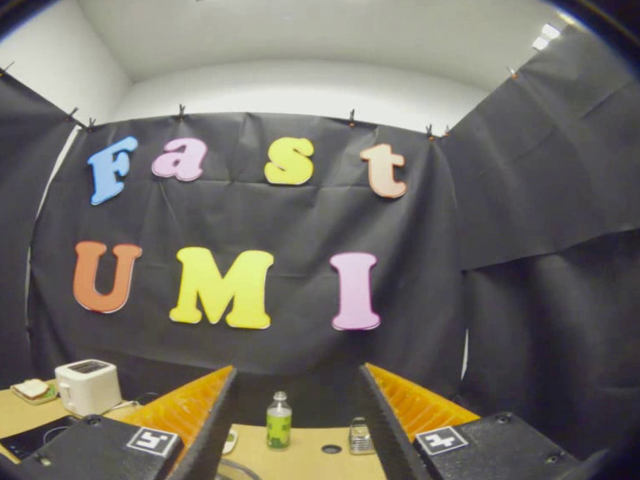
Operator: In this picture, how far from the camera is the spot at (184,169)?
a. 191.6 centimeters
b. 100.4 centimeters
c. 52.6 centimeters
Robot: b. 100.4 centimeters
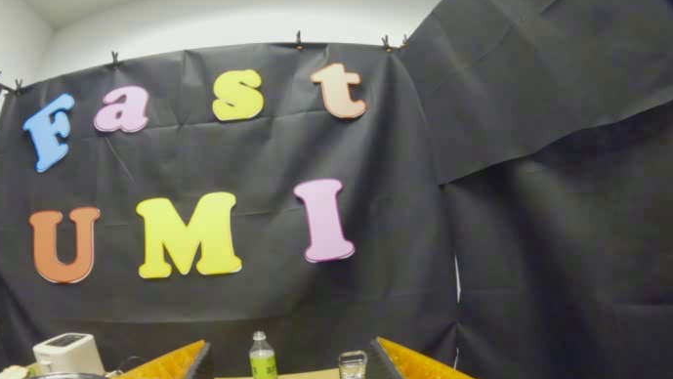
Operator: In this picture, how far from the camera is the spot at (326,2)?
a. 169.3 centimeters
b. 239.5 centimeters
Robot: a. 169.3 centimeters
